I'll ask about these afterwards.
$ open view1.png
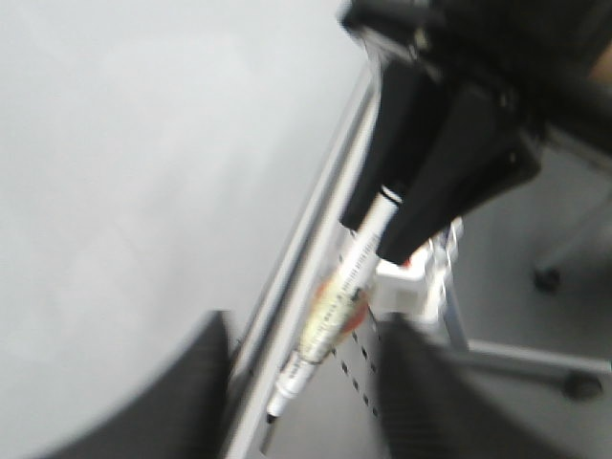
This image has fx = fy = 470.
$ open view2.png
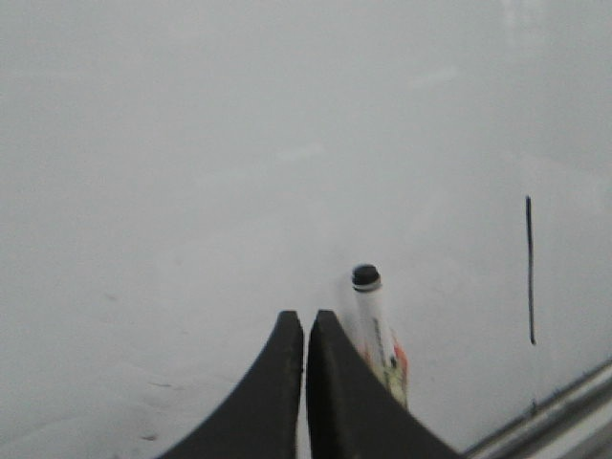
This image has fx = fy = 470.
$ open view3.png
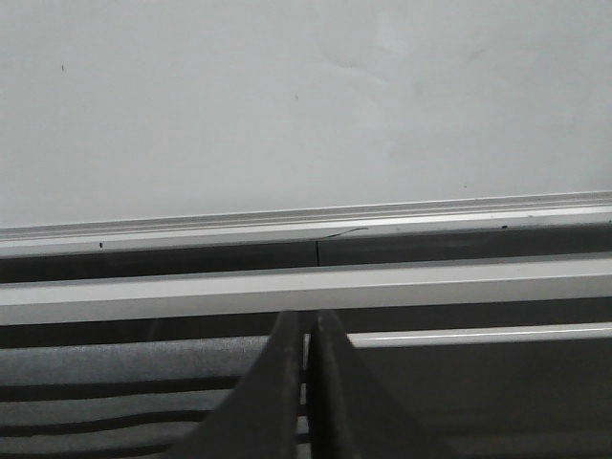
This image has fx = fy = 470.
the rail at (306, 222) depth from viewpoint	10.2 inches.
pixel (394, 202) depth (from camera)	10.0 inches.
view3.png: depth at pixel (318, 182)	9.7 inches.
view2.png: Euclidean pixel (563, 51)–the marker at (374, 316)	8.2 inches.
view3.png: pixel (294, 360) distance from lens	3.4 inches.
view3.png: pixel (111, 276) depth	11.7 inches.
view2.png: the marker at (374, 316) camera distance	9.7 inches.
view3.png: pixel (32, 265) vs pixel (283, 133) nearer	Pixel (283, 133).
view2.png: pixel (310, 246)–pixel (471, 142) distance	4.6 inches.
